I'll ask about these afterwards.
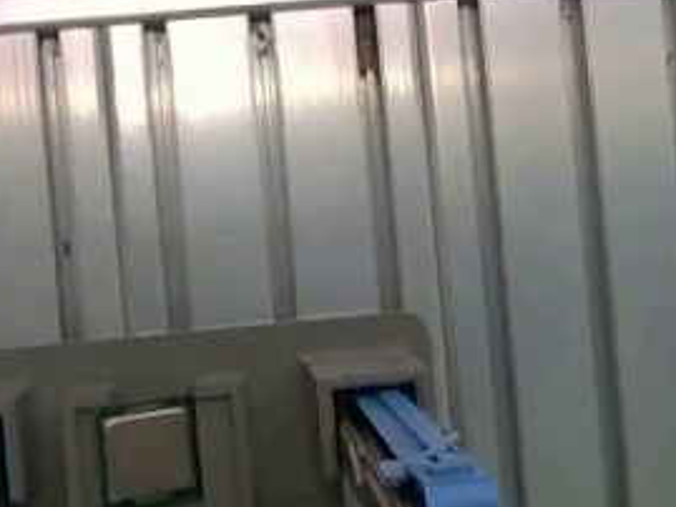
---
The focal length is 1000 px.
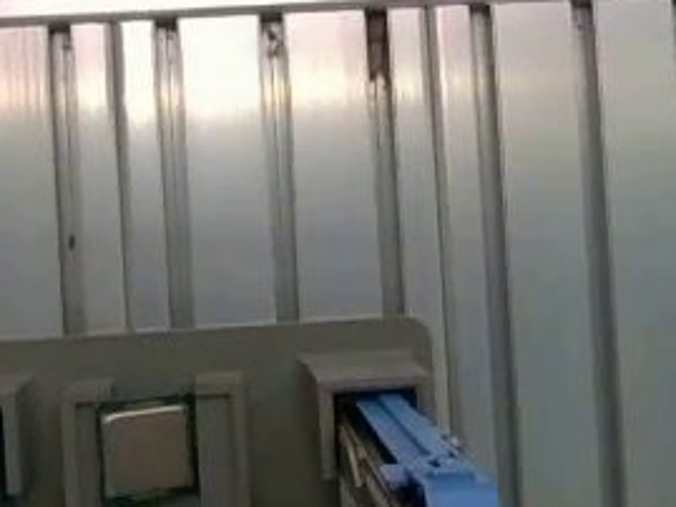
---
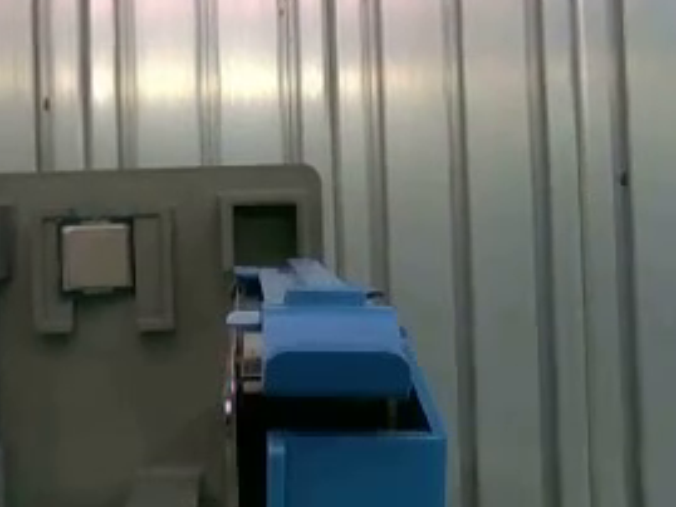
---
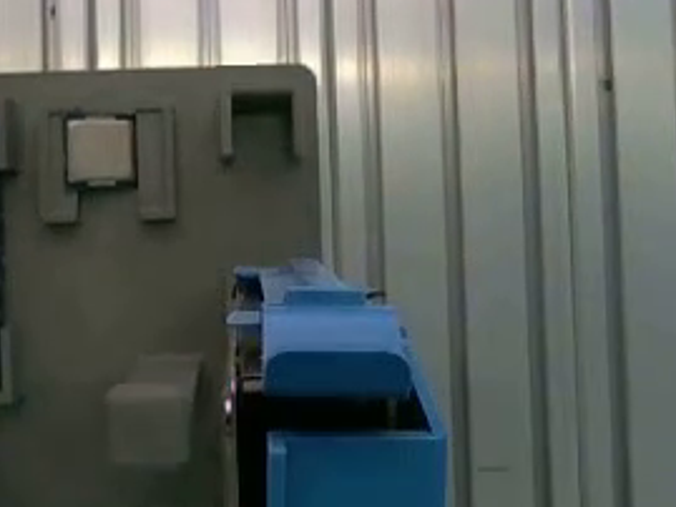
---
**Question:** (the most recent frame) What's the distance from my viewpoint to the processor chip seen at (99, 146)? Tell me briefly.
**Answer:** Roughly 48.4 centimeters from the viewpoint.

